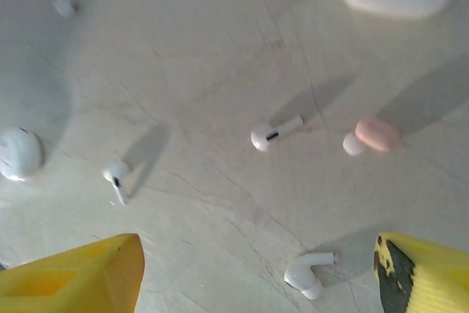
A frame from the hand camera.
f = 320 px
Q1. For horizontal alignment with the stationary gripper, must the white earbud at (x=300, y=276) be moved to the left?
1. No
2. Yes
A1. 2. Yes

Q2. In the image, should the white earbud move up or down to reach the white pebble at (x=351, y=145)?
1. up
2. down
A2. 1. up

Q3. Quick check: is the gripper on the right side of the white pebble?
1. Yes
2. No
A3. 2. No

